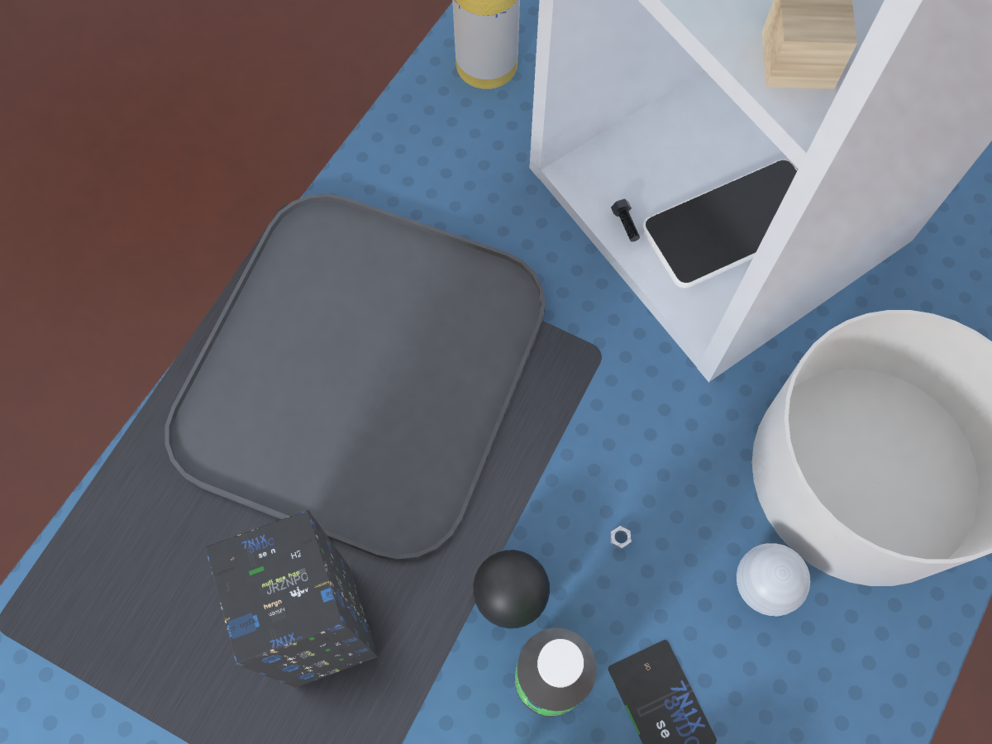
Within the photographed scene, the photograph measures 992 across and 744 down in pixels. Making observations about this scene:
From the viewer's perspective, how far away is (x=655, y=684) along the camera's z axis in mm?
796

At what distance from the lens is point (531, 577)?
2.530 ft

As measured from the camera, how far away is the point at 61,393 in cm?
161.0

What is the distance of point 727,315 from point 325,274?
1.209 ft

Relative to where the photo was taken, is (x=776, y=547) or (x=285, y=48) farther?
(x=285, y=48)

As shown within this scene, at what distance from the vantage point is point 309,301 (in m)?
0.915

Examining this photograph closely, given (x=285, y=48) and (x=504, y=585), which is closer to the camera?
(x=504, y=585)

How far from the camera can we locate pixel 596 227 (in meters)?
0.929

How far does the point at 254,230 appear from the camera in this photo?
1719 mm

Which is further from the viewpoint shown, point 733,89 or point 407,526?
point 407,526

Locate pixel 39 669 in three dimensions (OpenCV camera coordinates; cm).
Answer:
(-36.4, 23.7, 80.0)

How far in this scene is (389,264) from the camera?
92.9 cm

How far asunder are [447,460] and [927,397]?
0.424 meters

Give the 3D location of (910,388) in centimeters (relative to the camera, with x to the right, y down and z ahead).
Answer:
(36.5, 1.5, 88.5)

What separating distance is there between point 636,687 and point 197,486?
39.9cm

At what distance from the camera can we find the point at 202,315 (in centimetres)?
166.1

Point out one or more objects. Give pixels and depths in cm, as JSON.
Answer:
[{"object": "phone", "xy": [718, 224], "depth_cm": 92.1}, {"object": "block", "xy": [808, 43], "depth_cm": 56.3}]

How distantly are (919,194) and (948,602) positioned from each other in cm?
33.1
